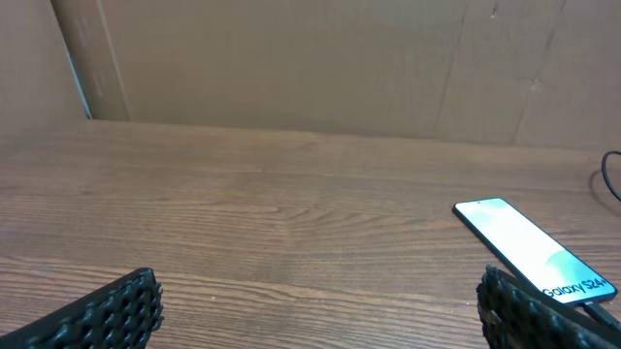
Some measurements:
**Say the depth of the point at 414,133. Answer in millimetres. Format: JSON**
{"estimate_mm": 615}

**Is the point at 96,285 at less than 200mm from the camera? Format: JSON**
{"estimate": false}

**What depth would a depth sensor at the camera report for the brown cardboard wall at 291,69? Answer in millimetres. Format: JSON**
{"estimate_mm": 592}

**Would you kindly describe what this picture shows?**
A phone with a lit screen lies on a wood-grain surface in front of a cardboard wall, with two dark gripper fingers at the bottom edge.

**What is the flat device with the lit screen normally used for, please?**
Making calls and using apps

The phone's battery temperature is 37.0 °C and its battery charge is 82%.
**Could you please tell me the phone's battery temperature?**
37.0 °C

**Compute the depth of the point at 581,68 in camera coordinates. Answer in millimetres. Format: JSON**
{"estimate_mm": 519}

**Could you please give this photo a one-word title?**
Workspace

